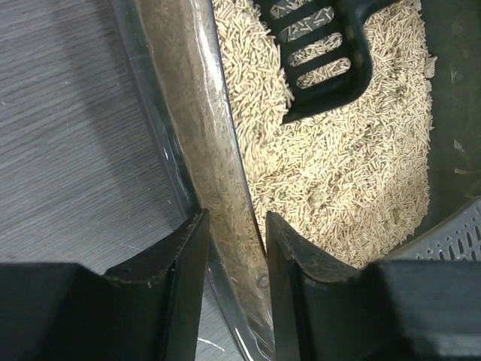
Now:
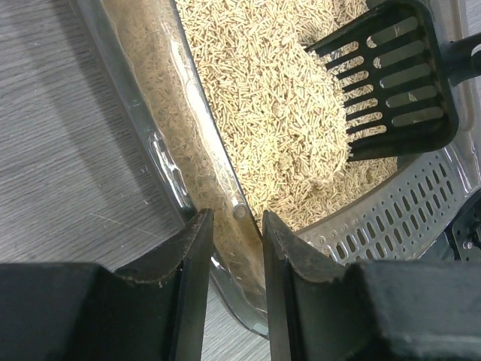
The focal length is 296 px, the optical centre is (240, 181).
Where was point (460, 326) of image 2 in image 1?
on the gripper
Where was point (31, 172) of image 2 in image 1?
[66, 208]
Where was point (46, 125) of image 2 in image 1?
[78, 162]
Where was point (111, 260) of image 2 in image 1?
hidden
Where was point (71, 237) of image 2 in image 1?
[104, 265]
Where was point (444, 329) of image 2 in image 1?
on the gripper
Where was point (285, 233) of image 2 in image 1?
on the gripper
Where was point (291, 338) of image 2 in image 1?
on the gripper
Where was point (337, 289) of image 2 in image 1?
on the gripper
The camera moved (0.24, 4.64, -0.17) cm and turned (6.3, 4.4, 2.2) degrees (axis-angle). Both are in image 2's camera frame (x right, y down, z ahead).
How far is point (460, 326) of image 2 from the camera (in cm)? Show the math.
Match in image 1: it moves with the camera, so can't triangulate
Estimated depth ≈ 3.1 cm
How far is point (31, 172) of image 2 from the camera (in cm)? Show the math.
Match in image 1: (66, 208)
Lens distortion: small
Corrected for the turn = (66, 208) rotated by (-6.3, -4.4, -2.2) degrees = (32, 251)
Disparity in y = 251 - 172 = 79 px
Pixels from centre = 251 - 181 = 70 px
Depth = (focal length * move down - pixels from centre * move ahead) / disparity = (296 * 4.64 - 70 * (-0.17)) / 79 = (1373.44 - (-11.9)) / 79 = 1385.34 / 79 = 17.5 cm
